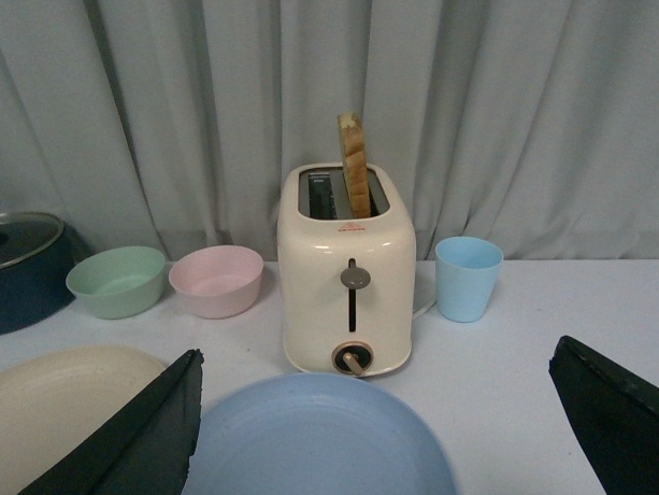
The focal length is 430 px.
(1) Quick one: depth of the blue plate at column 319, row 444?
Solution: 36.0 cm
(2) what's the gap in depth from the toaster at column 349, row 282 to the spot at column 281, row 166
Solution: 20.8 cm
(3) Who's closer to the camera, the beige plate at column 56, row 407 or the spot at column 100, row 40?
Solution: the beige plate at column 56, row 407
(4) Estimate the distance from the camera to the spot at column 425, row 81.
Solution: 47.3 cm
